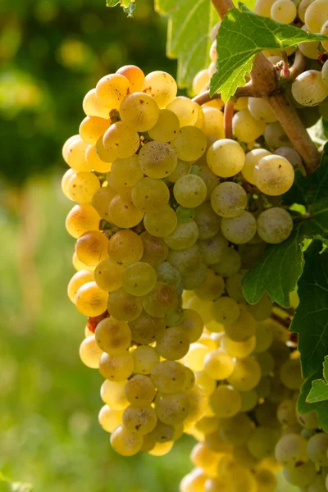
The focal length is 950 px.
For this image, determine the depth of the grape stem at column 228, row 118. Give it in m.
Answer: The range from the camera to the grape stem at column 228, row 118 is 0.359 m.
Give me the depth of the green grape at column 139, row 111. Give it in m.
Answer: In this image, the depth of the green grape at column 139, row 111 is roughly 0.331 m.
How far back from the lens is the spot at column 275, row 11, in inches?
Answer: The depth of the spot at column 275, row 11 is 14.1 in.
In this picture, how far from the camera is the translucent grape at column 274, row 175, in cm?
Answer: The translucent grape at column 274, row 175 sits 33.8 cm from the camera.
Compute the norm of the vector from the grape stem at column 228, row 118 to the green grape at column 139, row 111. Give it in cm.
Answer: The distance separating the grape stem at column 228, row 118 and the green grape at column 139, row 111 is roughly 4.3 cm.
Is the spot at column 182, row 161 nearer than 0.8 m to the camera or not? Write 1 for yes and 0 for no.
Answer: 1
